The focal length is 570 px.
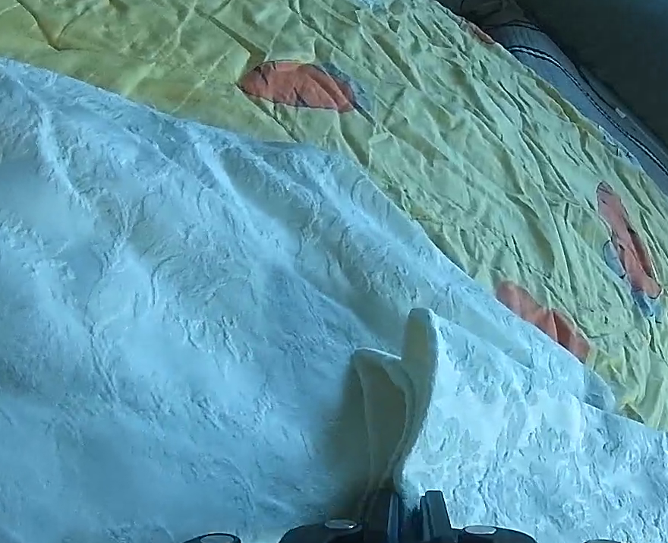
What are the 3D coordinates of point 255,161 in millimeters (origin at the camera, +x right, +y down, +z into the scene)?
(-30, -43, 214)

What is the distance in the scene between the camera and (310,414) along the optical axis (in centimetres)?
16.3

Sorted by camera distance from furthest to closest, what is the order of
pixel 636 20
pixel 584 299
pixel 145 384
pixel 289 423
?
pixel 636 20 → pixel 584 299 → pixel 289 423 → pixel 145 384

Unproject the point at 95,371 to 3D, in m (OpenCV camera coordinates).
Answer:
(-0.058, 0.022, 0.127)

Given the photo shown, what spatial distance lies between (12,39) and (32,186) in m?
0.116

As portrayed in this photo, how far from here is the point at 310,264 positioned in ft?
0.679

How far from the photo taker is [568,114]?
699mm

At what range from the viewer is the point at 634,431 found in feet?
0.808

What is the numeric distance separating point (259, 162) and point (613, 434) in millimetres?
199

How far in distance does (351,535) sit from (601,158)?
69.1cm

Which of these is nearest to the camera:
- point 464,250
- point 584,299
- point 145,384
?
point 145,384

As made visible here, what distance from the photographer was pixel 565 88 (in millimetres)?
966

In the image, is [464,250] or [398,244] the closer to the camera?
[398,244]

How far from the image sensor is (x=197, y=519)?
12.3cm

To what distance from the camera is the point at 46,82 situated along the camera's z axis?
0.577 ft

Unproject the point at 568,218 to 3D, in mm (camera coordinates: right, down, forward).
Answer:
(187, -48, 433)

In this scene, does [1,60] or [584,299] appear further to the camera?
[584,299]

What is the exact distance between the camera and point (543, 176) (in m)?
0.468

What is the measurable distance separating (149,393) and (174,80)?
0.553 feet

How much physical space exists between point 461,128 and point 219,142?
0.238 metres

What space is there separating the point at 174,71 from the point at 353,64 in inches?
6.14

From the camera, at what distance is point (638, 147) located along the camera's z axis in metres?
1.141

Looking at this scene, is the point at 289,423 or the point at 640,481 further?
the point at 640,481
